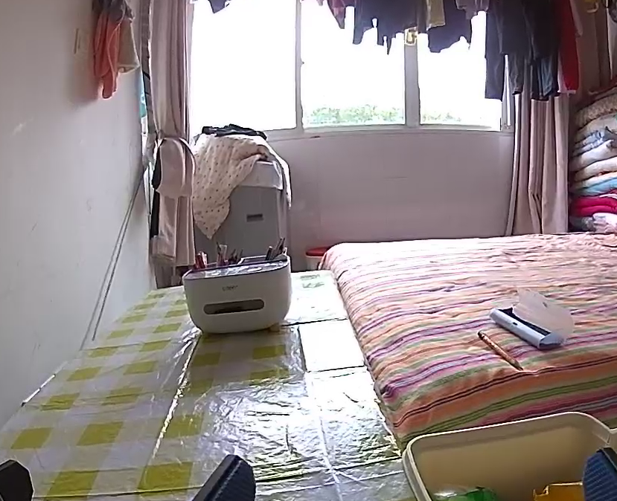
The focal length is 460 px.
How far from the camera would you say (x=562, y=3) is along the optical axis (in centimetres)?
228.2

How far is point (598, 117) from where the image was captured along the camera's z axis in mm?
2497

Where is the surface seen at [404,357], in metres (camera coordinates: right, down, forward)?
(0.141, 0.158, 0.655)

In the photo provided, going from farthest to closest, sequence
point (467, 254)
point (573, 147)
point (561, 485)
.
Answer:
point (573, 147), point (467, 254), point (561, 485)

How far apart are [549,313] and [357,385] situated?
1.077 feet

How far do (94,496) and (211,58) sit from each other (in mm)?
3021

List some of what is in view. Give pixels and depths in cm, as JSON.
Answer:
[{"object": "bin", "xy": [497, 444], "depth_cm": 40.1}]

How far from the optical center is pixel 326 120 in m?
3.036

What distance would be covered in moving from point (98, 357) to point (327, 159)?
2.428 metres

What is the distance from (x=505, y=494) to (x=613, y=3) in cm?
305.4

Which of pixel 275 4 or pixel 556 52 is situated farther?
pixel 275 4

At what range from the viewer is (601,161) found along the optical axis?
241.7 centimetres

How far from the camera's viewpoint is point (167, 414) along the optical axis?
1.776 ft

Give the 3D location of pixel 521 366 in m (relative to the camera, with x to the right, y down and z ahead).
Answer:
(0.285, 0.153, 0.554)

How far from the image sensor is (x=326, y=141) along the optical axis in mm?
3017

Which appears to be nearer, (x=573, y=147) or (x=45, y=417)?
(x=45, y=417)

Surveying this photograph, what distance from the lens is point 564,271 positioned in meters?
1.112

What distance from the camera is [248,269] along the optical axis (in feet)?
2.750
